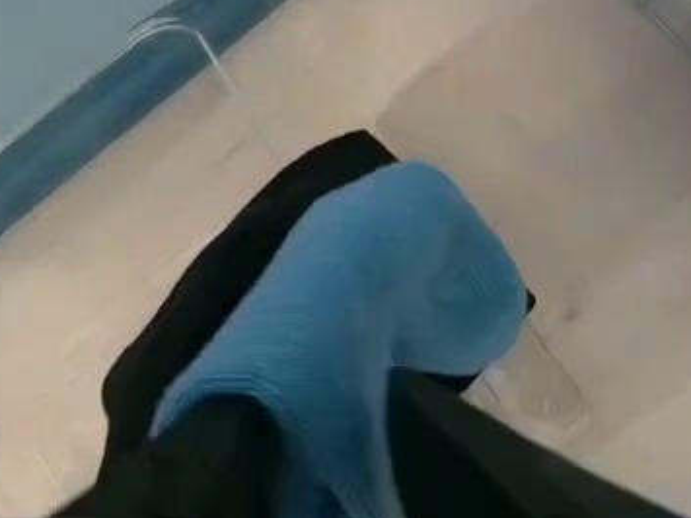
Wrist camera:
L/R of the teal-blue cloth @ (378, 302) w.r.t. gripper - Right.
